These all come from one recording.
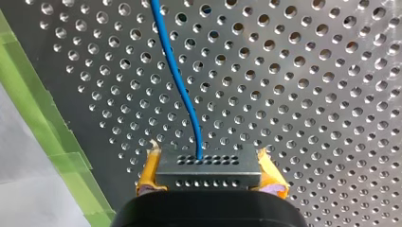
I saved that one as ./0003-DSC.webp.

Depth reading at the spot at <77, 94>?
10.5 inches.
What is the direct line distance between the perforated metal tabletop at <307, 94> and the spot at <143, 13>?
6.0 inches.
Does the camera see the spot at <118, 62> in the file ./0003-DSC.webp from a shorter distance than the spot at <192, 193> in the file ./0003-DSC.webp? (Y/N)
N.
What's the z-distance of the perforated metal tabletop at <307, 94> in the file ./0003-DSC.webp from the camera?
9.7 inches.
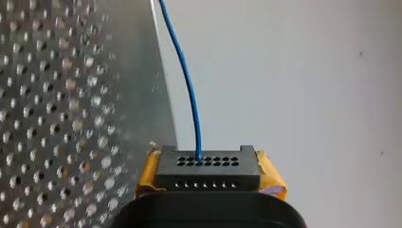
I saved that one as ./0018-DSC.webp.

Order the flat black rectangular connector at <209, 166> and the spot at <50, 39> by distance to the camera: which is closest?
The flat black rectangular connector at <209, 166>.
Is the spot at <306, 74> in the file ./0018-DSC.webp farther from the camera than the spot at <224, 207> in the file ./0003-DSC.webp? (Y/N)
Y.
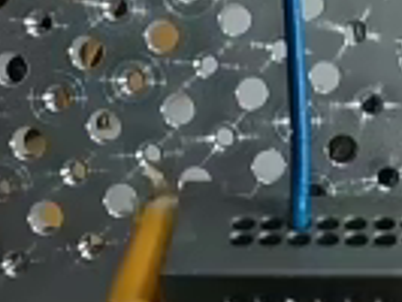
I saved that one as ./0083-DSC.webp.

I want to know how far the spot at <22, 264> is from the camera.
9.8 inches.
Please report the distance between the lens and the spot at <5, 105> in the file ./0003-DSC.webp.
11.2 inches.
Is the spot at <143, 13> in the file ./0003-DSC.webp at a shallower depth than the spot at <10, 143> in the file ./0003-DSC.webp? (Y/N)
Y.
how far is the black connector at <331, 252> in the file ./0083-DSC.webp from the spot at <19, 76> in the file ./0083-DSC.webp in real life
6.0 inches.
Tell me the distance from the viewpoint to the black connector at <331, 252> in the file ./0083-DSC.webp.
4.4 inches.
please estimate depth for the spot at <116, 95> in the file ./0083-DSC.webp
9.6 inches.
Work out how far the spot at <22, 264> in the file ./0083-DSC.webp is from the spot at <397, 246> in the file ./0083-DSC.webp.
6.1 inches.
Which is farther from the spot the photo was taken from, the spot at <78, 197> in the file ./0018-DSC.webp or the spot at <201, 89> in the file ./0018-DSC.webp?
The spot at <201, 89> in the file ./0018-DSC.webp.
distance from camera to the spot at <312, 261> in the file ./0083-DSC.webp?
4.3 inches.
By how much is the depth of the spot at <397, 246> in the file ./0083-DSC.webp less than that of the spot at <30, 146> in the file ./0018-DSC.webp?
6.1 inches.
